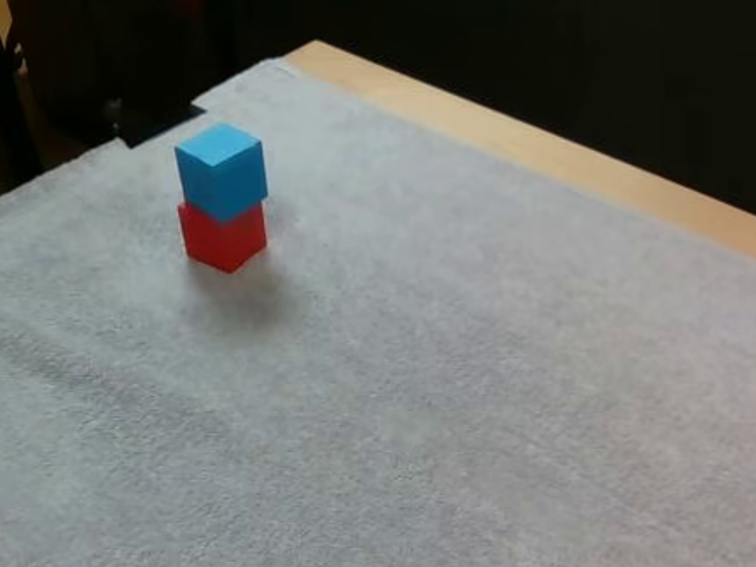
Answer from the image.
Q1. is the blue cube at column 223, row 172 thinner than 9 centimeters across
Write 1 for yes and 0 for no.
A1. 1

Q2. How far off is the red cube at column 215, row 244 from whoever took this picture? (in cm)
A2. Around 67 centimeters.

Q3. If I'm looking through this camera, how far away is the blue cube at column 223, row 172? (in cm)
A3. Around 63 centimeters.

